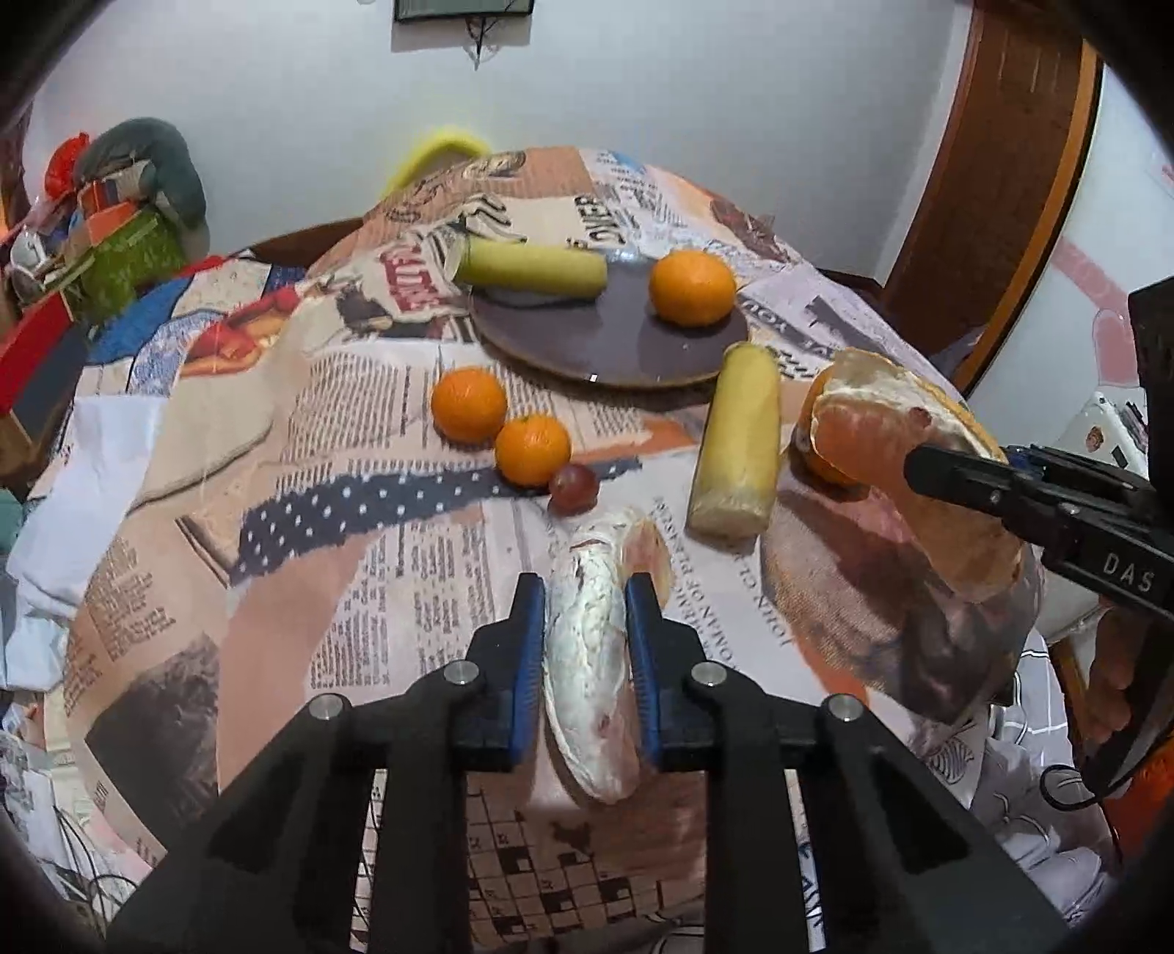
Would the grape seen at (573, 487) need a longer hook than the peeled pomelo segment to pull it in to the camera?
yes
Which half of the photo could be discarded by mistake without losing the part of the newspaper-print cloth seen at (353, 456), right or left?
right
